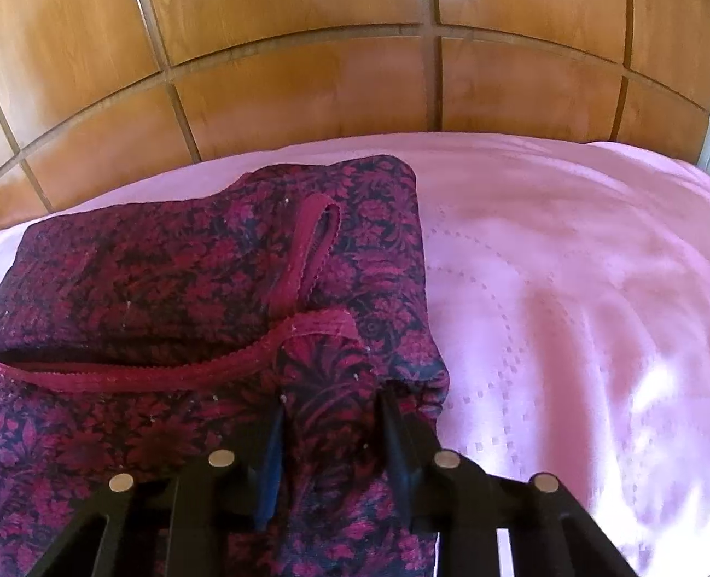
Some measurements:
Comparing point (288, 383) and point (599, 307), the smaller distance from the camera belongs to point (288, 383).
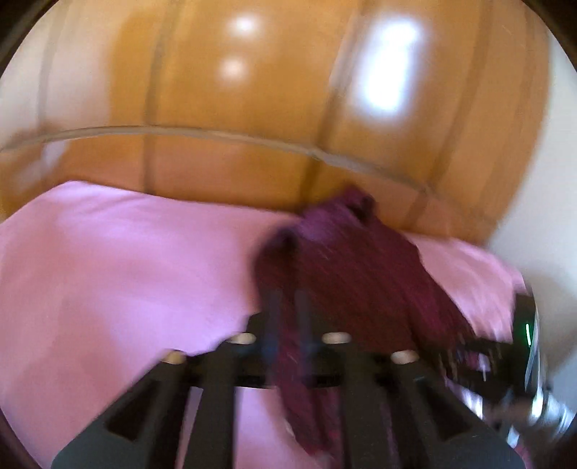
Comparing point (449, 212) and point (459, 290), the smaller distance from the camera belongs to point (459, 290).
